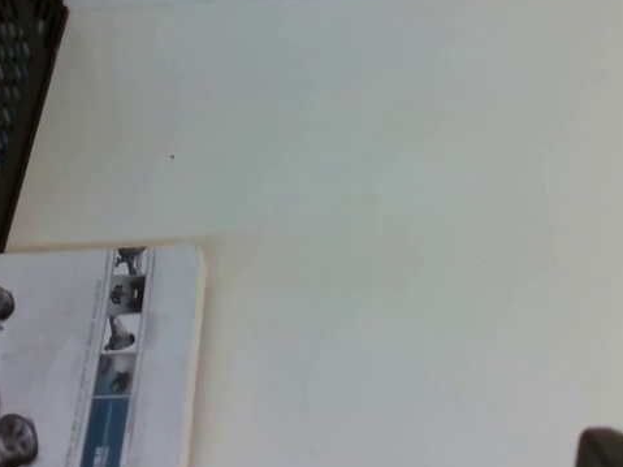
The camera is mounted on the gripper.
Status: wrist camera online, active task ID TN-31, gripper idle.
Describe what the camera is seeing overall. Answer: A plain off-white surface takes up most of the view. At the lower left is a flat, pale item with a printed strip of small pictures and a blue section, and a dark textured object sits in the upper left corner. Small dark shapes also show at the left edge and the lower right corner.
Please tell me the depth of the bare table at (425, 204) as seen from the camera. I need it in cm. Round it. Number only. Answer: 51
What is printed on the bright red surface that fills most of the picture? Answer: That surface is off-white, and it looks plain.
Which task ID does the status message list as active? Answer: TN-31
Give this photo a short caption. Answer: Mostly empty pale tabletop with a printed item
